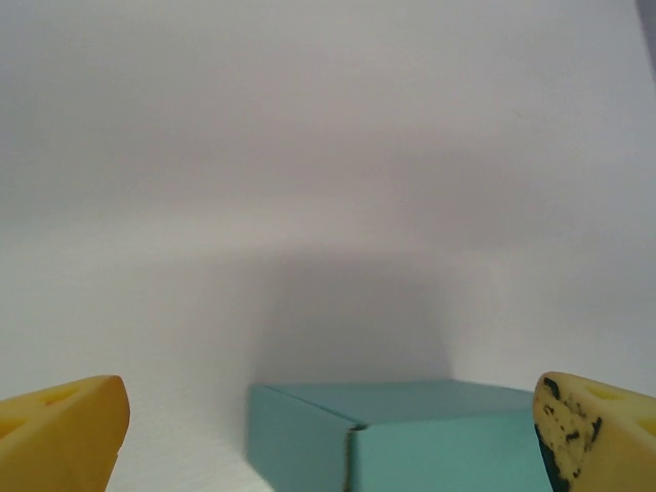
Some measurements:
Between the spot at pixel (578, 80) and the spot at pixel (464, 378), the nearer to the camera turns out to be the spot at pixel (464, 378).
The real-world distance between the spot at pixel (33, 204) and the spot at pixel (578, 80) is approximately 536 millimetres.
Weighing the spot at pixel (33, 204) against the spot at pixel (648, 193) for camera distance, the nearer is the spot at pixel (33, 204).
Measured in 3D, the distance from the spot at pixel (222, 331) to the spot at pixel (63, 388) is 134 millimetres.
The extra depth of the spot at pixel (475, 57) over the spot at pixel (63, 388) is 284 millimetres.
